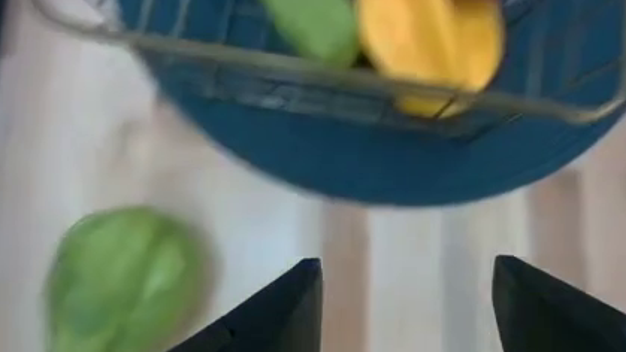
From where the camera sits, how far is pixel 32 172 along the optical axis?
30.0 centimetres

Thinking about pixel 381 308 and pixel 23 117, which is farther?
pixel 23 117

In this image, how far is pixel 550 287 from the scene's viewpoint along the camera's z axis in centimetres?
8.3

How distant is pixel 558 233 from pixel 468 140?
7.8 centimetres

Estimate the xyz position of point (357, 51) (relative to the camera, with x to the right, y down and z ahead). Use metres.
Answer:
(0.025, -0.069, 0.270)

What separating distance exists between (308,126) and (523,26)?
15.3 cm

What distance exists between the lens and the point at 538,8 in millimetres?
304

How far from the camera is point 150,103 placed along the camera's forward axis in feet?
1.00

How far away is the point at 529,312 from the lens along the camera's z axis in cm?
8.2

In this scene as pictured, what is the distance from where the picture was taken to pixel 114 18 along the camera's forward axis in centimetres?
32.0

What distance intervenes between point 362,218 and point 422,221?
0.117 feet

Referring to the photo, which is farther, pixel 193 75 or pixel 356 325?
pixel 193 75

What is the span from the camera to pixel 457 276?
27.4 centimetres

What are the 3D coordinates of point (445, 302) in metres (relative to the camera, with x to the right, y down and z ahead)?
(0.077, 0.073, 0.271)

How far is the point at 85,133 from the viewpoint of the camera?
304mm

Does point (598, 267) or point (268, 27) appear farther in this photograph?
point (268, 27)

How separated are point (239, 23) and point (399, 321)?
0.677 feet

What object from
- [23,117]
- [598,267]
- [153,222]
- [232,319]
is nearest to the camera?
[232,319]

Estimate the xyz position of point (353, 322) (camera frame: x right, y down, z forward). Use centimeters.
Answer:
(2.3, 8.4, 27.2)

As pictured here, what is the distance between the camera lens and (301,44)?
0.862ft

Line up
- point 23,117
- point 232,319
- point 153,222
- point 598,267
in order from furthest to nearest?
point 23,117, point 598,267, point 153,222, point 232,319

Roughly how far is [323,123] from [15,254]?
0.629 feet

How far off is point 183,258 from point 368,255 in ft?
0.34
